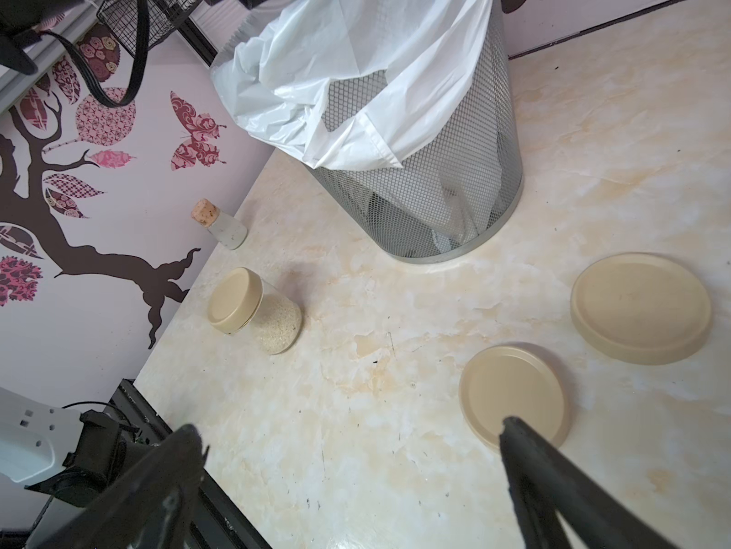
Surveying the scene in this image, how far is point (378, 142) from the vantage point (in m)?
0.227

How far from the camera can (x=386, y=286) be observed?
1.375ft

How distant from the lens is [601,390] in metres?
0.255

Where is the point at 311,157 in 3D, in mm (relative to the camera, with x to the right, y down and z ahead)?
(-42, -85, 233)

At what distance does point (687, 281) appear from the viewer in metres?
0.247

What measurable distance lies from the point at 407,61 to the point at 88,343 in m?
0.811

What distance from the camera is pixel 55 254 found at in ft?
1.920

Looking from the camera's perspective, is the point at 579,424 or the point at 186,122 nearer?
the point at 579,424

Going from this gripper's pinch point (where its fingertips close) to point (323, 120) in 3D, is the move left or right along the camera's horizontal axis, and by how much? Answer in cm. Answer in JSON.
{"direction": "left", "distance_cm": 2.6}

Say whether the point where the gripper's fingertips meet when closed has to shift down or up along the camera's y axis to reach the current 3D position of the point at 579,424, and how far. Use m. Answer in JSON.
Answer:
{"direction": "down", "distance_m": 0.061}

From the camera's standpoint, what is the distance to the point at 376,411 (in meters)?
0.340

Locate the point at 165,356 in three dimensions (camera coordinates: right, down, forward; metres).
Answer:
(-0.427, 0.161, 0.638)

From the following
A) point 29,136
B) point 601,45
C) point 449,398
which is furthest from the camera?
point 29,136

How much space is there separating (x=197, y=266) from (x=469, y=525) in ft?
2.582

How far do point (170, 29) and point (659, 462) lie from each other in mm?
1003

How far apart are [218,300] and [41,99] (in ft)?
1.841

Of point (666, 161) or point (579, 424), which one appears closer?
point (579, 424)

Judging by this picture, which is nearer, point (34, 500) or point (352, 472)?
point (352, 472)

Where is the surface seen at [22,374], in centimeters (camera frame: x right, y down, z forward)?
(-66.1, 18.0, 56.5)

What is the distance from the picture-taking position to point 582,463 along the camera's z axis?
0.241 m

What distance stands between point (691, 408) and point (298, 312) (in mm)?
403

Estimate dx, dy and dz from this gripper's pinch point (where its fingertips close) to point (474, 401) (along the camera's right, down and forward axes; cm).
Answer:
(10.1, 5.8, 18.8)

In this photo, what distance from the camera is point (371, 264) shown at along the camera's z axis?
45.2 cm

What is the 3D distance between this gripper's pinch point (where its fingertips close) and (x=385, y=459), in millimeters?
250

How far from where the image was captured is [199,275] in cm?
73.6

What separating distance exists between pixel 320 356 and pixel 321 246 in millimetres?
192

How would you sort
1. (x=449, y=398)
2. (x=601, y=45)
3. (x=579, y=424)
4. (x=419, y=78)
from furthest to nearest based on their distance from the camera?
(x=601, y=45) > (x=449, y=398) > (x=579, y=424) > (x=419, y=78)
